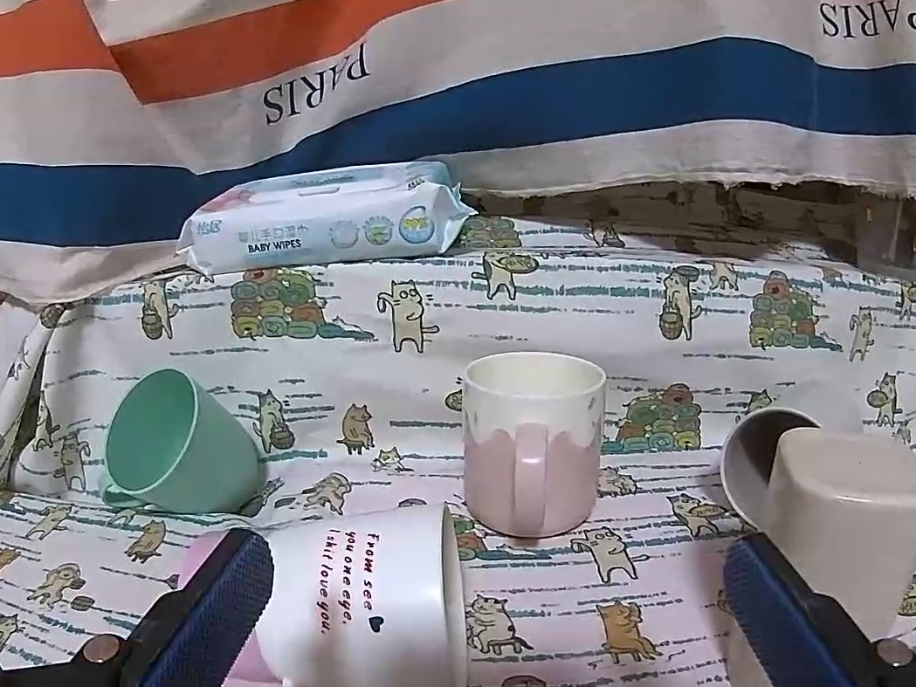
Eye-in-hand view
Quick question, how long is the pink-and-white mug at (533, 408) in inches? Reply in plain English.
Answer:
Judging from the image, the pink-and-white mug at (533, 408) is about 4.6 inches long.
Depth of the white mug at (363, 617) from the viewer in inches? Reply in plain English.
Answer:
From where the picture was taken, the white mug at (363, 617) is about 6.3 inches away.
Set the gripper width for the pink-and-white mug at (533, 408): how wide is it in inches? Reply in plain English.
Answer:
The real width of the pink-and-white mug at (533, 408) is roughly 3.0 inches.
Quick one: depth of the pink-and-white mug at (533, 408) in inches? Reply in plain English.
Answer:
The pink-and-white mug at (533, 408) sits 10.8 inches from the camera.
